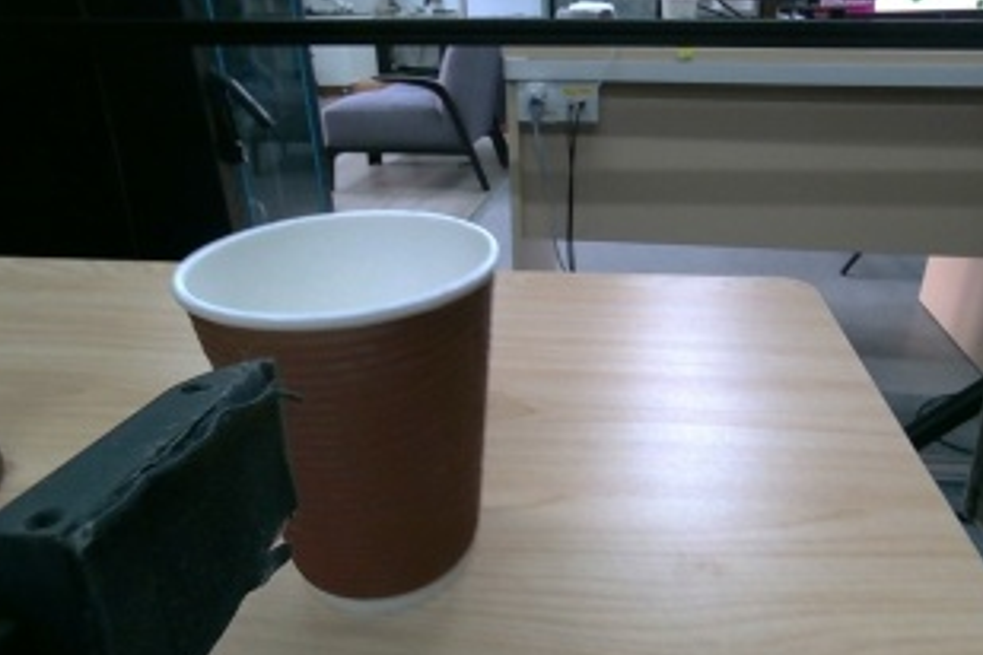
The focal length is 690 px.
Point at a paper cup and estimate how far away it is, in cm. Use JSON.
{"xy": [348, 411], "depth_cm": 17.3}
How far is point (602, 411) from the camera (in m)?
0.326
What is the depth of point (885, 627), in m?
0.213
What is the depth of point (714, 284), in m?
0.467
